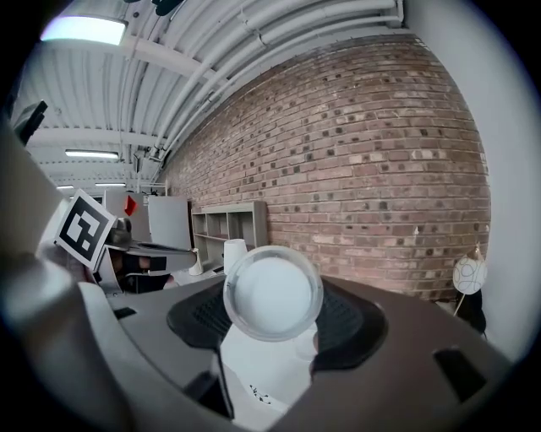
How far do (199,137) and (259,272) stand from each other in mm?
1874

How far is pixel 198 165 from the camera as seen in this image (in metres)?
1.33

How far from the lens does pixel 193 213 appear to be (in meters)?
1.12

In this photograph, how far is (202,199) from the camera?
130.4 cm

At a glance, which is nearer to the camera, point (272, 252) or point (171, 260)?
point (272, 252)

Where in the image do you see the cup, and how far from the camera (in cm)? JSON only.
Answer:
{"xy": [272, 293], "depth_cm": 7.0}

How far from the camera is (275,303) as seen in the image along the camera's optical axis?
68mm

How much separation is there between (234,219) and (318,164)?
0.66 m

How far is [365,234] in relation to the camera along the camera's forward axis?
21.20 inches

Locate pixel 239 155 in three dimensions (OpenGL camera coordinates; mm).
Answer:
(-288, 483, -939)

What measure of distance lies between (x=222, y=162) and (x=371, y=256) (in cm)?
128.8

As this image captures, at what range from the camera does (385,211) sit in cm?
48.2

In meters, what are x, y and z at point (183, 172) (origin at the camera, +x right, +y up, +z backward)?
(-1.401, 0.661, -1.624)

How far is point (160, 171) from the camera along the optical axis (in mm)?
2511

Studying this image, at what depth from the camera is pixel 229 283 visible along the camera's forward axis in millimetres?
74

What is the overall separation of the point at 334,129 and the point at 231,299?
783mm

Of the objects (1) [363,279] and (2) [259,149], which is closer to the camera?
(1) [363,279]

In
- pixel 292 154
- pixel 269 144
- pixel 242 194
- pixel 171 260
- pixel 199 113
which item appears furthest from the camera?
pixel 199 113
